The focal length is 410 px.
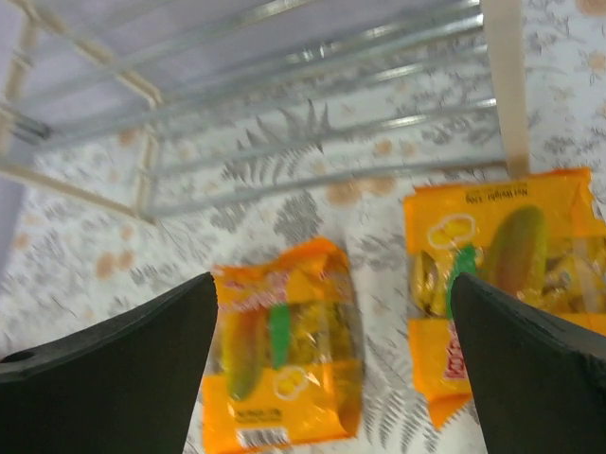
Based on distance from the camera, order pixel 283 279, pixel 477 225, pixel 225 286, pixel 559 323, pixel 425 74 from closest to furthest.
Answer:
1. pixel 559 323
2. pixel 477 225
3. pixel 283 279
4. pixel 225 286
5. pixel 425 74

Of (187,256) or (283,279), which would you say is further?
(187,256)

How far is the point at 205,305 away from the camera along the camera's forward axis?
139mm

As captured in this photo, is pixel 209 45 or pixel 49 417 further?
pixel 209 45

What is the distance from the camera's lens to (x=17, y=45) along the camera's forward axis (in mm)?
429

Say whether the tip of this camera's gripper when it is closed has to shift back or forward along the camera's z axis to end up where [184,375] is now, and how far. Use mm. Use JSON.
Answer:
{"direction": "back", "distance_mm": 30}

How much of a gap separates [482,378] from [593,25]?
383 mm

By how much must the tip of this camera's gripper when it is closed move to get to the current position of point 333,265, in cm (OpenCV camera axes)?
(1.7, 1.4, 21.3)

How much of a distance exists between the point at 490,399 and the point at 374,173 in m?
0.32

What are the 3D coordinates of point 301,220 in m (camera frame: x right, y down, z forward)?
(-0.001, -0.006, 0.437)

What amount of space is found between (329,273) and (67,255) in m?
0.45

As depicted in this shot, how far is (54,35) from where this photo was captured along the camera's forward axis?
462 millimetres

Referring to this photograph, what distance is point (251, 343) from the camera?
0.34 metres

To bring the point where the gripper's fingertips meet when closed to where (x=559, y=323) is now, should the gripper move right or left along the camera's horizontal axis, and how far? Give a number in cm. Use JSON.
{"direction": "right", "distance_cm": 4.8}

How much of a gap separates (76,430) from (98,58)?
55.3 centimetres

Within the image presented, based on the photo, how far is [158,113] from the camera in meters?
0.58

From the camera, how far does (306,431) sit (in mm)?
310

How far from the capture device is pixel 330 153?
44.4cm

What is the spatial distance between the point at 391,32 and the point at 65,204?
1.786 feet

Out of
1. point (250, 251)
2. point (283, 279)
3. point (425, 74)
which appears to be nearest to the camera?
point (283, 279)

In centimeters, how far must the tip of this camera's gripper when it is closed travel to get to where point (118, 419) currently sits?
8.2

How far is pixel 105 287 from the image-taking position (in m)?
0.56

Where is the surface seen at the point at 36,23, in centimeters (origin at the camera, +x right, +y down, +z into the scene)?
(-27.5, -21.2, 44.6)

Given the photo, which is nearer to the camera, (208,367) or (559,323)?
(559,323)

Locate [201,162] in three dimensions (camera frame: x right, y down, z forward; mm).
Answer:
(-129, -83, 536)

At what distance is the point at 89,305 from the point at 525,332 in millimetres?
589

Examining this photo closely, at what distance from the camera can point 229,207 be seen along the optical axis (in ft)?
1.62
